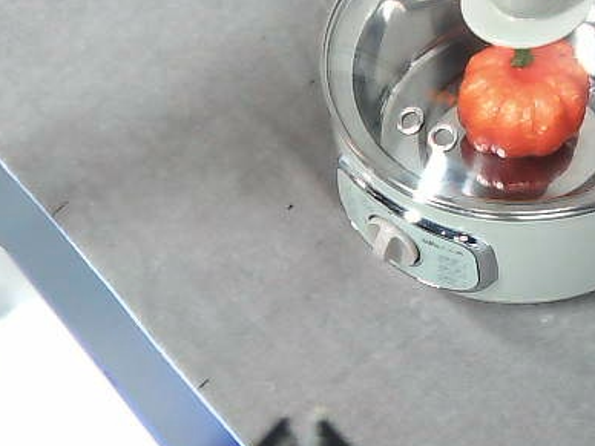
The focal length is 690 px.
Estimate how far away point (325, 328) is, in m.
0.51
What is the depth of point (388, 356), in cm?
49.4
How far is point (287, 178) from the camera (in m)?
0.57
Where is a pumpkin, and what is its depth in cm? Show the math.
Position in the image: (523, 97)
Edge pixels: (457, 105), (588, 97)
Span in pixels = √((588 − 457)² + (105 − 97)²) = 131 px
Actual span ≈ 8.0 cm
Depth = focal length × actual span / span in pixels = 690 × 8.0 / 131 = 42.1 cm
